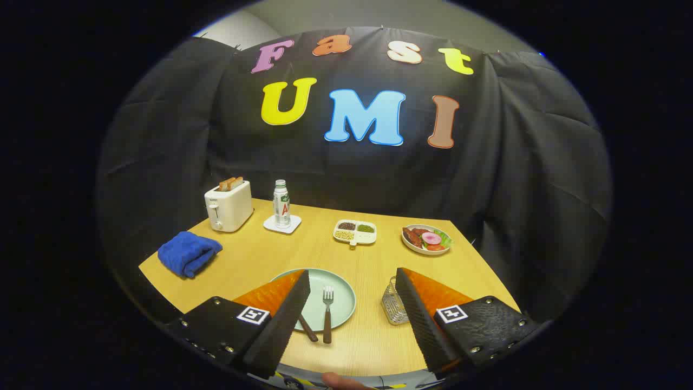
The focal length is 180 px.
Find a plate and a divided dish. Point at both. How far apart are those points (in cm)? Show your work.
Plate: pixel (344, 296), depth ~ 35.4 cm
Divided dish: pixel (354, 232), depth ~ 64.7 cm
Difference across the image ~ 12.3 cm
Depth difference = 64.7 - 35.4 = 29.3 cm
Straight-line distance = sqrt(difference across the image**2 + depth difference**2) = sqrt(12.3**2 + 29.3**2) = 31.8 cm
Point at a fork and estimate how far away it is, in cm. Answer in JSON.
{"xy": [327, 313], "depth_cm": 30.2}
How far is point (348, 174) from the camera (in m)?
0.804
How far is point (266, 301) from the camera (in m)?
0.084
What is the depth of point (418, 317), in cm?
7.8
